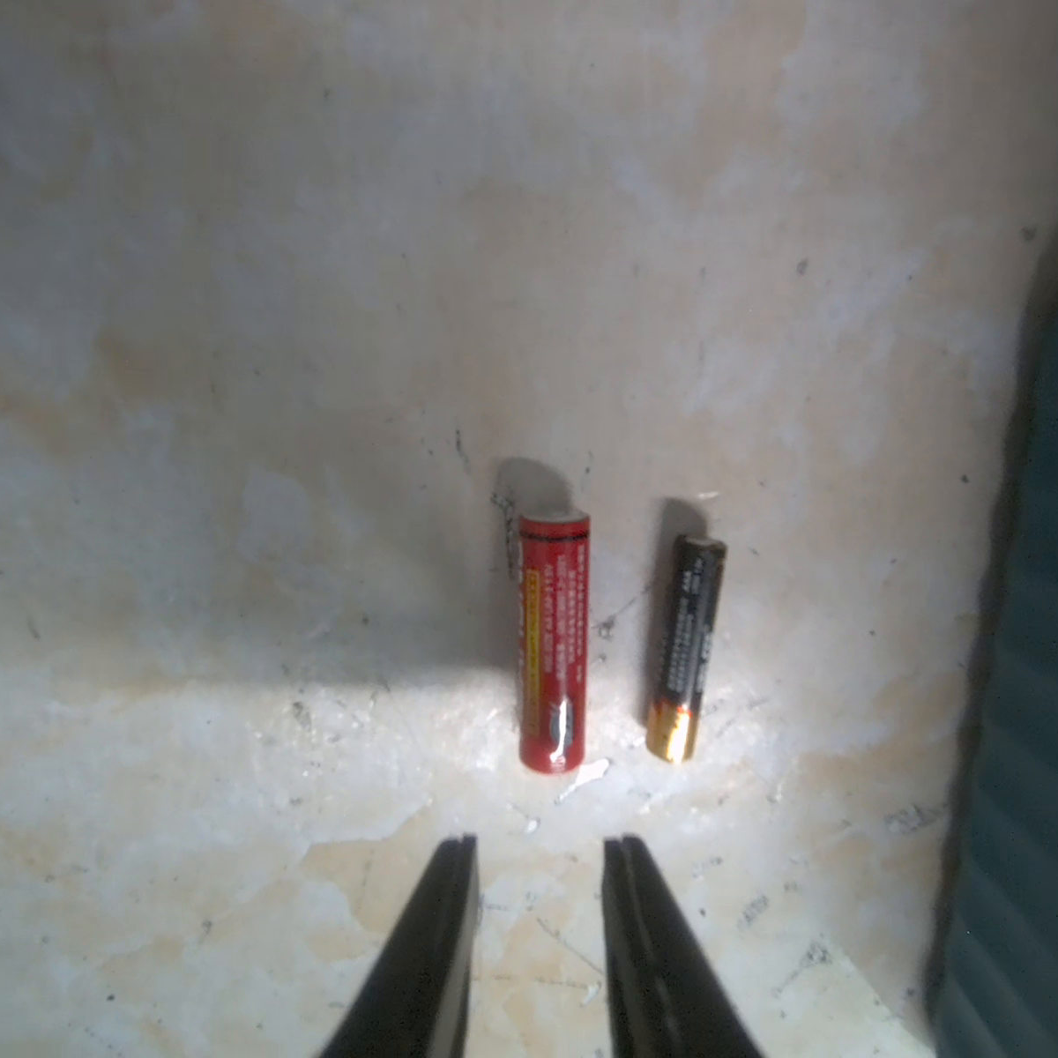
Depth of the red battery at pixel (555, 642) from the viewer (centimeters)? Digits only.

10.9

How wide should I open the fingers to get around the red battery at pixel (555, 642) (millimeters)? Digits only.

12

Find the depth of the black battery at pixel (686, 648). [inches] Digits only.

4.5

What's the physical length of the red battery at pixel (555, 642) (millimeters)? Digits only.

46

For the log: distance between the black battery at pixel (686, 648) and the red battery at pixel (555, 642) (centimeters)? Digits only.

2.6

